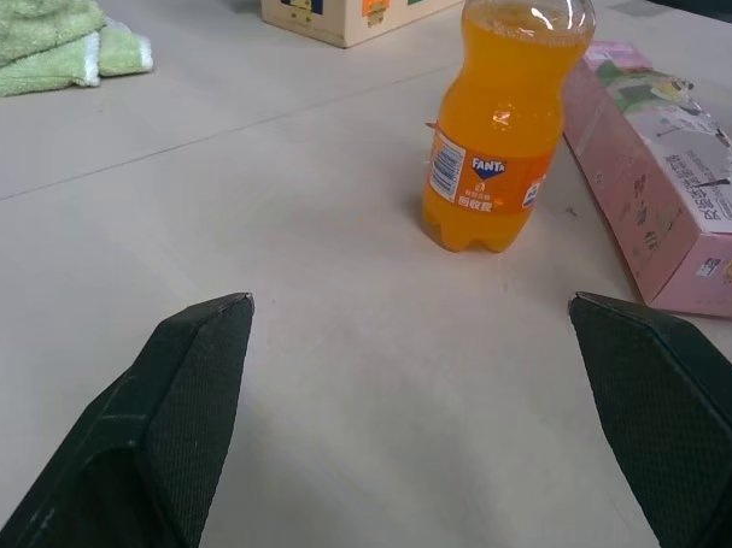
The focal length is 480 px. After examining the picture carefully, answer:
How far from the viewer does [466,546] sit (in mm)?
141

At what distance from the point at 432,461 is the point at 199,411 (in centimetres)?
10.9

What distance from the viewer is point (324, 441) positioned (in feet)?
0.532

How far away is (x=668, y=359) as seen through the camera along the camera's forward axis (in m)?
0.068

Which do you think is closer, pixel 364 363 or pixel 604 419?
pixel 604 419

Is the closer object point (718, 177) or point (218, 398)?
point (218, 398)

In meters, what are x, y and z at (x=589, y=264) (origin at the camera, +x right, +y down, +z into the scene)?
(0.116, -0.005, 0.244)

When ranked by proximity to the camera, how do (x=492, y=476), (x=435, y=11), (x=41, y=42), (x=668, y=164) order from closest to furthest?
(x=492, y=476)
(x=668, y=164)
(x=41, y=42)
(x=435, y=11)

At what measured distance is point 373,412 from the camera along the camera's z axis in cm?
17.2

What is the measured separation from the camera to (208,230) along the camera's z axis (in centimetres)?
24.2

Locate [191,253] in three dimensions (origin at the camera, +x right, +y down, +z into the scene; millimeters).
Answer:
(-85, -10, 229)

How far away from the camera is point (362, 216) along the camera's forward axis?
0.259 m

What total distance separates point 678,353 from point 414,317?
0.143 m

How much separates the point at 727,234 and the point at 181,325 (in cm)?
20.5

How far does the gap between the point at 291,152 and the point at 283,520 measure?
0.734 ft

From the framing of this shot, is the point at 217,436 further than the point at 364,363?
No

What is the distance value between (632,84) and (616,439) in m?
0.270

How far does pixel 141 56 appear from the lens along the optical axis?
37.5 cm

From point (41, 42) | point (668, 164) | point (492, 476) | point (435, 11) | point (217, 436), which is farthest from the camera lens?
point (435, 11)

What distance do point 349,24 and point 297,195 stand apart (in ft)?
0.806

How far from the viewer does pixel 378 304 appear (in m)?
0.213

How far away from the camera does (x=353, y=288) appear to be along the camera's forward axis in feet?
0.718

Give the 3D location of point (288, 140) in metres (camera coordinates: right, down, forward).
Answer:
(-0.051, -0.089, 0.314)
